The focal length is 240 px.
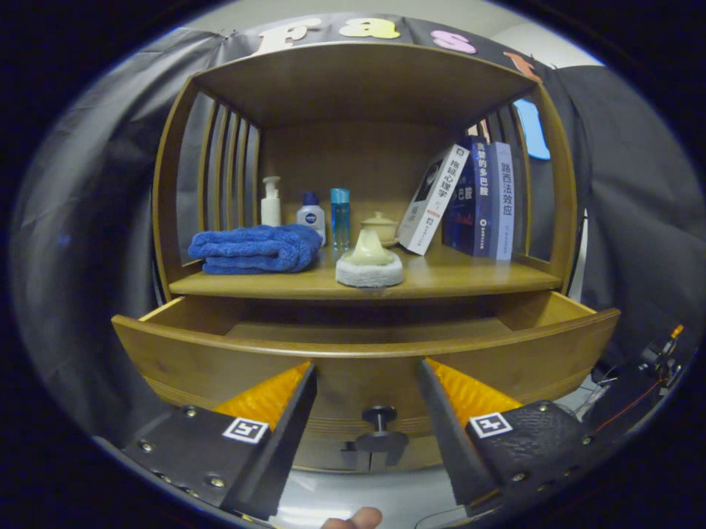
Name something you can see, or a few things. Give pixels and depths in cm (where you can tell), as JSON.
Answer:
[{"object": "desk", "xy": [465, 283], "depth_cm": 25.6}, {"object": "small lidded pot", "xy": [379, 226]}]

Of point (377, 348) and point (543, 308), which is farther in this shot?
point (543, 308)

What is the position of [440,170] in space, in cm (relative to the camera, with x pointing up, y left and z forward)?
(20.4, -16.0, 39.7)

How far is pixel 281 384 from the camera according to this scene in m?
0.110

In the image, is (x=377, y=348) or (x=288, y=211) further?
(x=288, y=211)

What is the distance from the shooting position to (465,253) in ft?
1.428

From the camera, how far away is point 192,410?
2.47 inches

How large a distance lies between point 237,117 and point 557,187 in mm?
603

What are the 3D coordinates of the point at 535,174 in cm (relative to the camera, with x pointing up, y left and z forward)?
(35.9, -60.3, 57.9)

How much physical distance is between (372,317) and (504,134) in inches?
19.11

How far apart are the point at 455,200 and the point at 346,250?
0.264 metres

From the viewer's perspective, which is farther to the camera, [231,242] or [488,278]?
[231,242]

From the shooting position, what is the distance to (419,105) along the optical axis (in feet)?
1.306

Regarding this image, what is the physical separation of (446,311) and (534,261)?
19.7 centimetres

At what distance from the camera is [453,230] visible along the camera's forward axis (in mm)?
492

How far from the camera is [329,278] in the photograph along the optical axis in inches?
11.19

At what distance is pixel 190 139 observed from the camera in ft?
1.813

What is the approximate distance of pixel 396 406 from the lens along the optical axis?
0.476 feet
